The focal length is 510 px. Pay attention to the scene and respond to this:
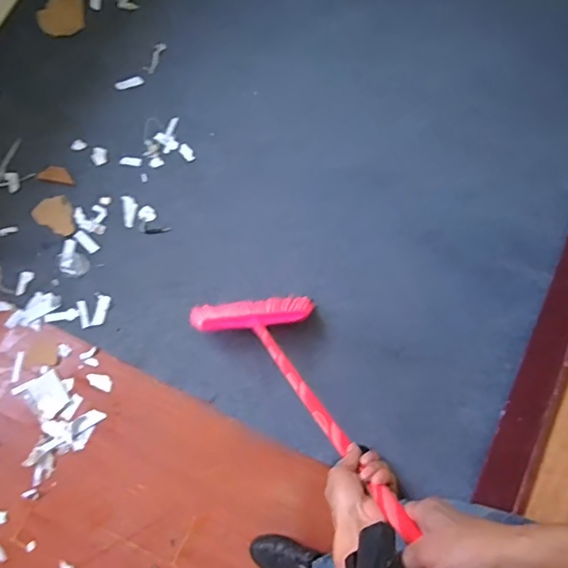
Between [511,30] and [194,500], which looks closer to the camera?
[194,500]

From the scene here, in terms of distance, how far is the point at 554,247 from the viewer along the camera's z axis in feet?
4.852

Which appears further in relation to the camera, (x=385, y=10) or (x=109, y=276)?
(x=385, y=10)

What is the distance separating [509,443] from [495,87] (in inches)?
42.25

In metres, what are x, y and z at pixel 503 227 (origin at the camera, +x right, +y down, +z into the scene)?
(0.650, -0.168, 1.497)

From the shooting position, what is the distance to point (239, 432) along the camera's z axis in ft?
4.452

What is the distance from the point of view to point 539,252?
1.476 meters

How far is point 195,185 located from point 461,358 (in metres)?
0.925

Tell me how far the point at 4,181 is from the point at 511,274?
5.018 ft

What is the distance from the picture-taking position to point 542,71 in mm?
1574

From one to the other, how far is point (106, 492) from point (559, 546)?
123.4 cm

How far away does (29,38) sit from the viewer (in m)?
1.641

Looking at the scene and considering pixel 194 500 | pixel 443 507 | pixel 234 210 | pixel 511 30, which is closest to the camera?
pixel 443 507

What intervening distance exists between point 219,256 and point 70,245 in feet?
1.442

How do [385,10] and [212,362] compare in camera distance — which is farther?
[385,10]

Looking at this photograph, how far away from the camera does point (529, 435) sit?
1.189 m

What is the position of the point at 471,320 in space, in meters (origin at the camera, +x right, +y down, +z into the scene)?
(0.536, 0.104, 1.451)

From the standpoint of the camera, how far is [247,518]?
4.343 feet

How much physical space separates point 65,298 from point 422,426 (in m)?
1.073

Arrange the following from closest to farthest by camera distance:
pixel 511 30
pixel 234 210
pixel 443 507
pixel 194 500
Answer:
pixel 443 507, pixel 194 500, pixel 234 210, pixel 511 30

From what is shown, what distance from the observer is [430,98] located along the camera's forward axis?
5.308 feet

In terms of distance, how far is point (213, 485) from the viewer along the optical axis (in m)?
1.347

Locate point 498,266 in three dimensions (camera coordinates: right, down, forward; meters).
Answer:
(0.622, -0.052, 1.470)
